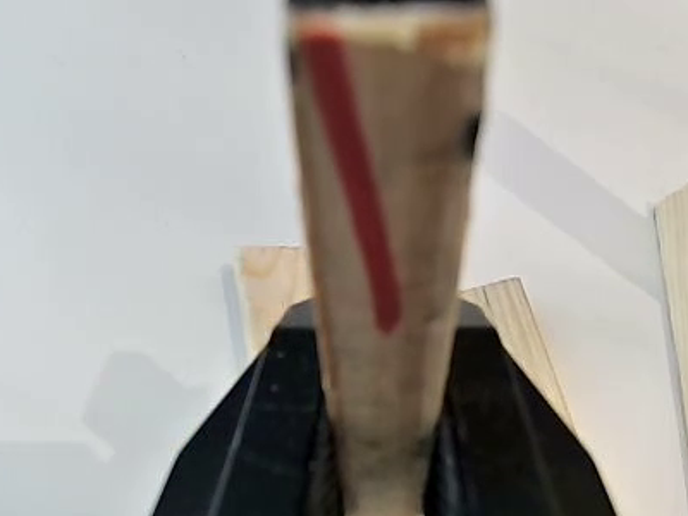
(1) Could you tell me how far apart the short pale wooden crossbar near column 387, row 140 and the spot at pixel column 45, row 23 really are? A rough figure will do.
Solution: 11 in
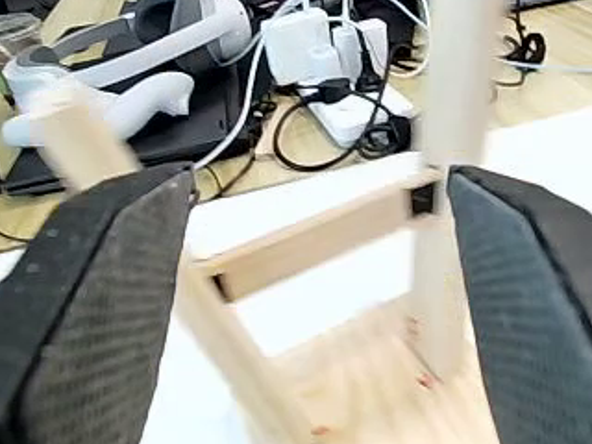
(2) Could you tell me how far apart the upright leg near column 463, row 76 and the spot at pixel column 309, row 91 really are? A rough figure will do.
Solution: 16 in
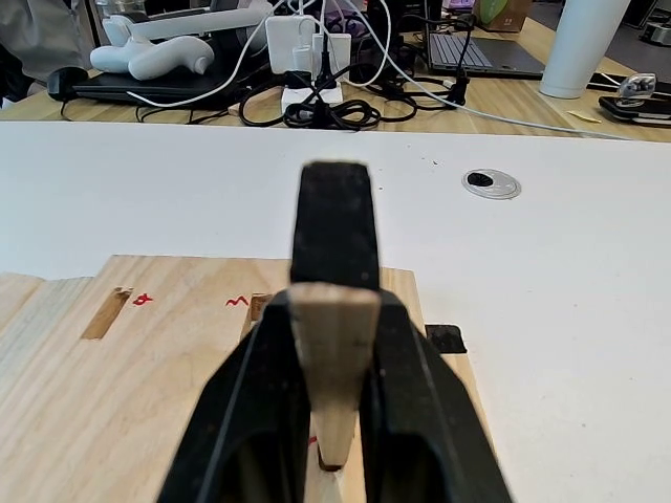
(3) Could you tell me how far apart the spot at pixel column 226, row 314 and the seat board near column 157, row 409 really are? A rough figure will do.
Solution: 2 in
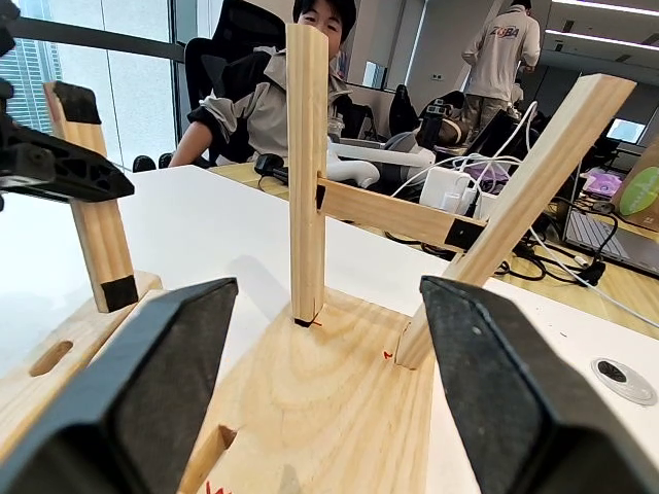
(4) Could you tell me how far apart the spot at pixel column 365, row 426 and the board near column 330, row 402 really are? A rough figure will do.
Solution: 1 in
